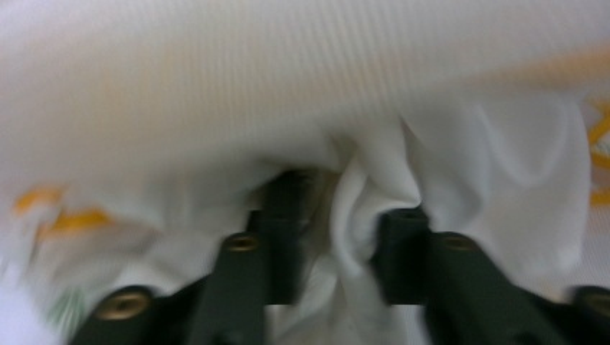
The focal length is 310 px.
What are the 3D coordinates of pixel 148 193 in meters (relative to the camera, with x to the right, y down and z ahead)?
(-0.047, 0.006, 0.093)

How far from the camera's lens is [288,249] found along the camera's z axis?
0.249 ft

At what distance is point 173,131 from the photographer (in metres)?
0.084

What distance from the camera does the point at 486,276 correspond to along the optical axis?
0.061 metres

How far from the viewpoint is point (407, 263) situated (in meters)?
0.077

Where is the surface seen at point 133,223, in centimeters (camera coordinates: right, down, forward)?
(-5.3, 1.6, 9.5)

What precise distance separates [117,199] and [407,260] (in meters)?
0.085

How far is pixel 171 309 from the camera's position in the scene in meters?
0.060

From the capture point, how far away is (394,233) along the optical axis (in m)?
0.075

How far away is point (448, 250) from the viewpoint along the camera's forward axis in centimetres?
6.8

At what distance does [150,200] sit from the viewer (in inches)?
3.69

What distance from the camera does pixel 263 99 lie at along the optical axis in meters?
0.081

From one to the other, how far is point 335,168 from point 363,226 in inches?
0.78

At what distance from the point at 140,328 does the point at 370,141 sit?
2.67 inches

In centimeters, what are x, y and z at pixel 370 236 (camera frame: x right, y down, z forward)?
(1.7, 1.7, 8.3)
